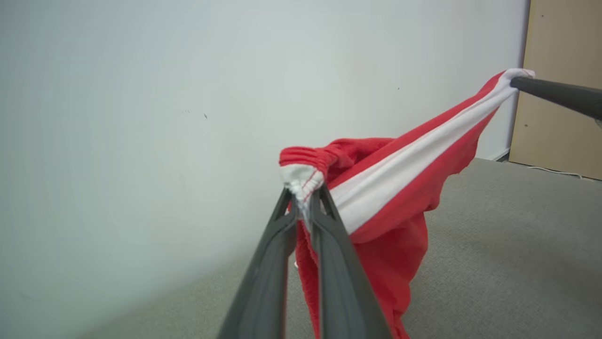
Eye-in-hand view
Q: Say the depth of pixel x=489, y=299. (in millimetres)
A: 261
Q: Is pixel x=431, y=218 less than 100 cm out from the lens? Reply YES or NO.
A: YES
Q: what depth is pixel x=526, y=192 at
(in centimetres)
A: 46.9
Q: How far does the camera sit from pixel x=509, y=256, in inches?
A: 12.6
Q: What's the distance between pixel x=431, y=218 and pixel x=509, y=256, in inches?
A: 4.9
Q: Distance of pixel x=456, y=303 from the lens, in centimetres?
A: 26.0
